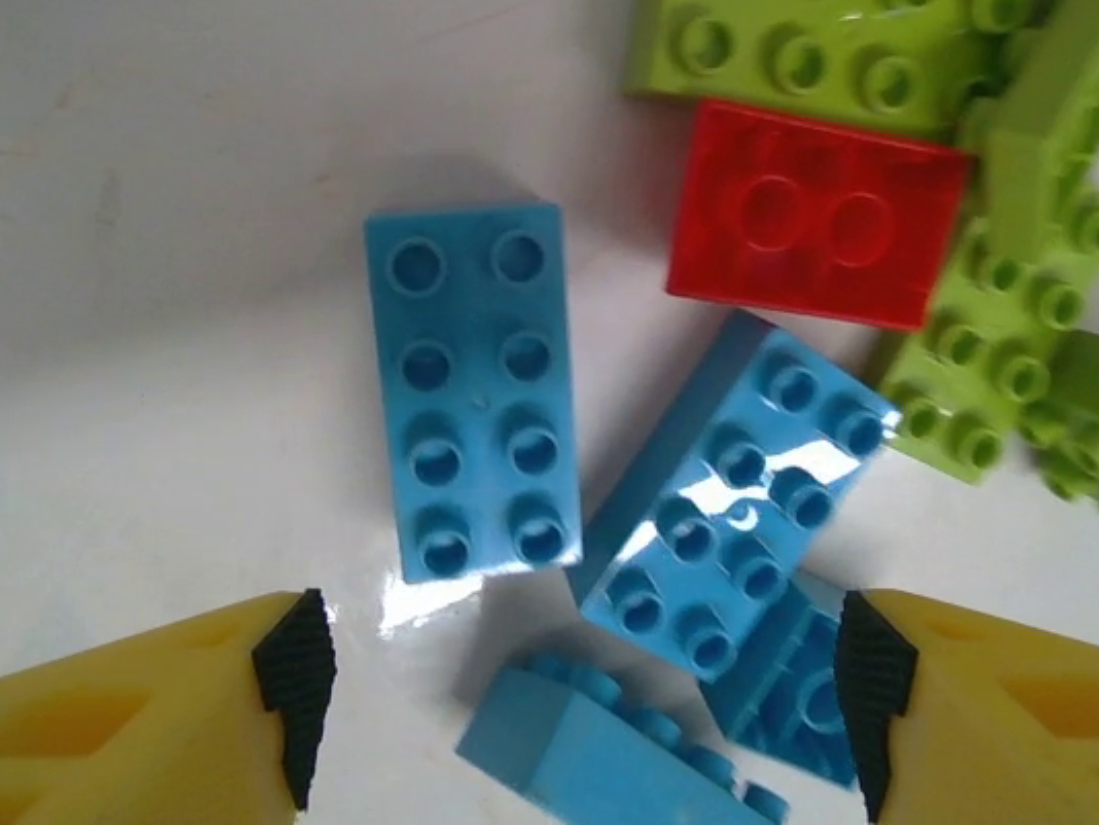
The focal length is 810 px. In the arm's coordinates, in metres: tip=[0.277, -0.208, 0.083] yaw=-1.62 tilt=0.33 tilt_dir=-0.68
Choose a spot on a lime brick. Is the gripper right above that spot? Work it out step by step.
Lime brick: at (774, 7)
Spot straight below the gripper: (527, 492)
Error right in the picture ≈ 0.042 m
Error up in the picture ≈ 0.078 m
Picture right, in the arm's axes = (cos(yaw), sin(yaw)) = (cos(-1.62), sin(-1.62)) = (-0.049, -0.999)
Picture up, in the arm's axes = (-sin(yaw), cos(yaw)) = (0.999, -0.049)
Move = error right × picture right + error up × picture up = 0.042 × (-0.049, -0.999) + 0.078 × (0.999, -0.049) = (0.076, -0.046) m
Target = tip + move = (0.277, -0.208) + (0.076, -0.046) = (0.353, -0.254) m
Distance to move = √(0.076² + (-0.046)²) = 0.089 m
Lined up (within 0.02 m)? 0.089 ≥ 0.02, so no
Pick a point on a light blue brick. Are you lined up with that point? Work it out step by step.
Light blue brick: at (554, 733)
Spot straight below the gripper: (527, 492)
Error right in the picture ≈ 0.003 m
Error up in the picture ≈ -0.042 m
Picture right, in the arm's axes = (cos(yaw), sin(yaw)) = (cos(-1.62), sin(-1.62)) = (-0.049, -0.999)
Picture up, in the arm's axes = (-sin(yaw), cos(yaw)) = (0.999, -0.049)
Move = error right × picture right + error up × picture up = 0.003 × (-0.049, -0.999) + (-0.042) × (0.999, -0.049) = (-0.042, -0.001) m
Target = tip + move = (0.277, -0.208) + (-0.042, -0.001) = (0.235, -0.209) m
Distance to move = √((-0.042)² + (-0.001)²) = 0.042 m
Lined up (within 0.02 m)? 0.042 ≥ 0.02, so no
